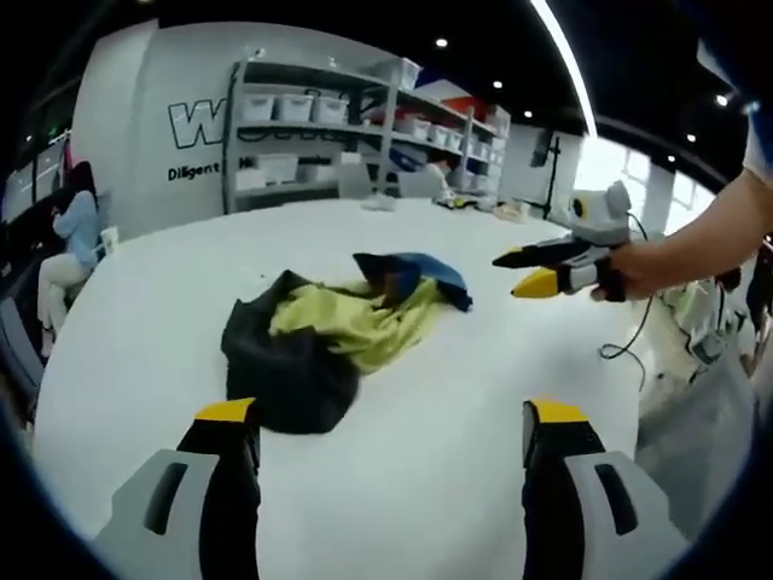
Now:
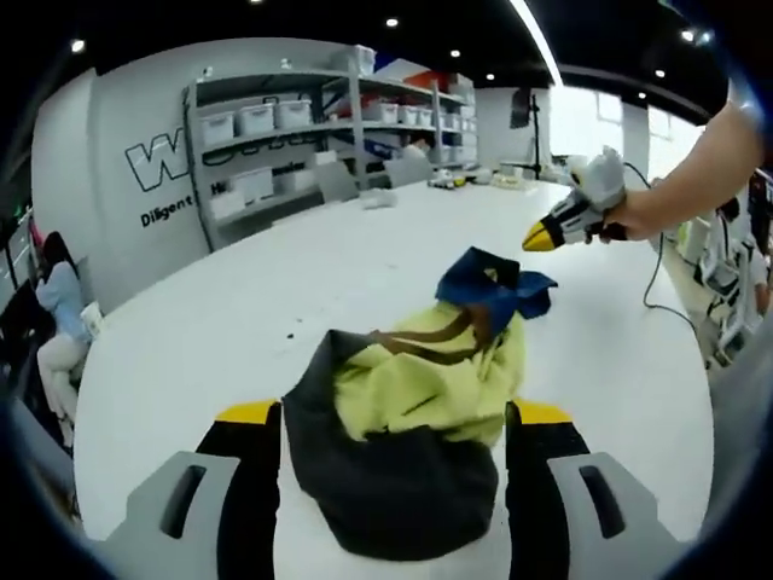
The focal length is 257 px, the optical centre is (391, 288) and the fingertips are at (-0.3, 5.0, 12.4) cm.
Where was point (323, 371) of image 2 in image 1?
[272, 294]
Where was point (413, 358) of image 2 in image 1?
[328, 291]
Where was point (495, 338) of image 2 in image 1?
[404, 303]
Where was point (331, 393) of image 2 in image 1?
[271, 309]
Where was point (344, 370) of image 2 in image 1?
[287, 299]
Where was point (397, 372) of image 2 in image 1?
[315, 298]
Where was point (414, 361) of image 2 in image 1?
[327, 293]
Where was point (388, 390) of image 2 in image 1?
[304, 308]
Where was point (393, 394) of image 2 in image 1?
[306, 311]
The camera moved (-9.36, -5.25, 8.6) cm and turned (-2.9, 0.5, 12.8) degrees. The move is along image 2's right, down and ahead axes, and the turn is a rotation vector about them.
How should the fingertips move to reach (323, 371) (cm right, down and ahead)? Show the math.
Match in image 1: (272, 294)
Lens distortion: small
Corrected for the turn = (272, 294) rotated by (2.9, -0.5, -12.8) degrees = (272, 308)
Shift in y = 308 − 371 = -63 px
Pixels from centre = 308 − 288 = 20 px
Depth = (focal length × move down − pixels from centre × move ahead) ÷ shift = (257 × (-5.25) − 20 × 8.6) ÷ (-63) = (-1349.25 − 172) ÷ (-63) = -1521.25 ÷ (-63) = 24.1 cm
Right of the camera ≈ -6.8 cm
Down from the camera ≈ 8.2 cm
From the fingertips = (right, down, depth) − fingertips = (-6.8, 8.2, 24.1) − (-0.3, 5.0, 12.4) = (-6.5, 3.2, 11.7) cm
Would the fingertips close on that exact spot? no
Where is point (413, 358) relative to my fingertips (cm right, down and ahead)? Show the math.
Match in image 1: (328, 291)
Lens distortion: small
Corrected for the turn = (328, 291) rotated by (2.9, -0.5, -12.8) degrees = (326, 292)
Shift in x = 326 − 413 = -87 px
Pixels from centre = 326 − 391 = -65 px
Depth = (focal length × move right − pixels from centre × move ahead) ÷ shift = (257 × (-9.36) − (-65) × 8.6) ÷ (-87) = (-2405.52 − (-559)) ÷ (-87) = -1846.52 ÷ (-87) = 21.2 cm
Right of the camera = (x − centre x) × depth ÷ focal length = (413 − 391) × 21.2 ÷ 257 = 1.8 cm
Down from the camera = (y − centre y) × depth ÷ focal length = (358 − 288) × 21.2 ÷ 257 = 5.8 cm
From the fingertips = (right, down, depth) − fingertips = (1.8, 5.8, 21.2) − (-0.3, 5.0, 12.4) = (2.1, 0.8, 8.8) cm
Would the fingertips close on that exact spot? no
